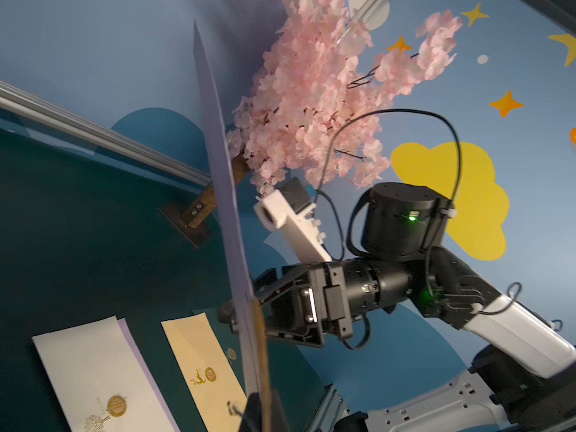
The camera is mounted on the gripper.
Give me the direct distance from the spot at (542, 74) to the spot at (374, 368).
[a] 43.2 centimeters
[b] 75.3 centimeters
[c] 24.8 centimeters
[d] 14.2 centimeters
b
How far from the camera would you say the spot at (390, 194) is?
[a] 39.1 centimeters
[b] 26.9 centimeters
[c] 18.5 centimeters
b
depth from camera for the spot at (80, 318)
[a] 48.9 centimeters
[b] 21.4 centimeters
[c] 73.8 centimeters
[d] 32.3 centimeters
d
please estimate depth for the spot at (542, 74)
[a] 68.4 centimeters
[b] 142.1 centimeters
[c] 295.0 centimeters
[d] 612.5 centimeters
a
